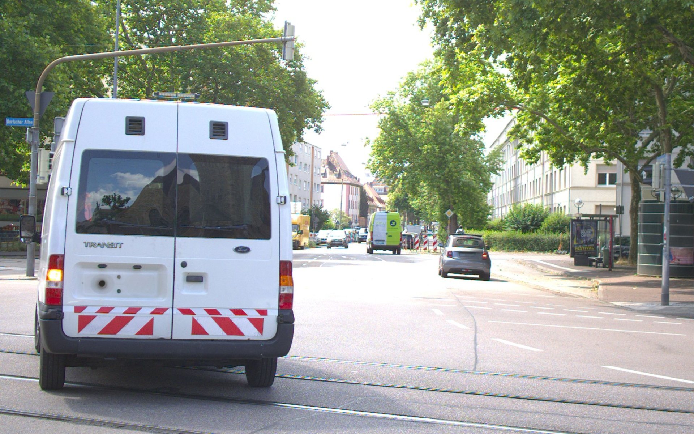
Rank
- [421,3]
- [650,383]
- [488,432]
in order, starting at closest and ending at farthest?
[488,432]
[650,383]
[421,3]

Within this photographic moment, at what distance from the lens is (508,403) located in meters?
9.99

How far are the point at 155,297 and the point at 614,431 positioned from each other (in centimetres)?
344

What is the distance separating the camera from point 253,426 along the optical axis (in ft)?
28.8

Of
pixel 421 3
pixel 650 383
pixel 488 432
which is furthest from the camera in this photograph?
pixel 421 3

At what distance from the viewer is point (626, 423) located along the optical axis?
9095 millimetres

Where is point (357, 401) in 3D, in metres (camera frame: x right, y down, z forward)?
(0.10, 1.50, 9.91)

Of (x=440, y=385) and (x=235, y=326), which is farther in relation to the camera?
(x=440, y=385)

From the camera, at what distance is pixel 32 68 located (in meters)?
46.2

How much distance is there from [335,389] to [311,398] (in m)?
0.63

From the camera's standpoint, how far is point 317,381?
1116 cm

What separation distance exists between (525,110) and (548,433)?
48841 millimetres

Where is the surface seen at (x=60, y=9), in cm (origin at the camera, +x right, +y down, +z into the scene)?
(-1125, -798, 4896)

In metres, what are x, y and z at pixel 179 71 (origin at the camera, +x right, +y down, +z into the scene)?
(-10.46, -8.88, 78.22)

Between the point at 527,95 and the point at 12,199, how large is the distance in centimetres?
3864

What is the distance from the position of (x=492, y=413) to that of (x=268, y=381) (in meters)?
1.77

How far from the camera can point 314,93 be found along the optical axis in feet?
221

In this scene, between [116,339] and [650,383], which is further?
[650,383]

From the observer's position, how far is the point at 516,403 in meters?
10.0

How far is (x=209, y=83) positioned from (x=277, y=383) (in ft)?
235

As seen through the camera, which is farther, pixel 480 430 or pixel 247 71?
pixel 247 71

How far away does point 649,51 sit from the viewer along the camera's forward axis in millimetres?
44411

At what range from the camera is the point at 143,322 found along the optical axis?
29.7 ft
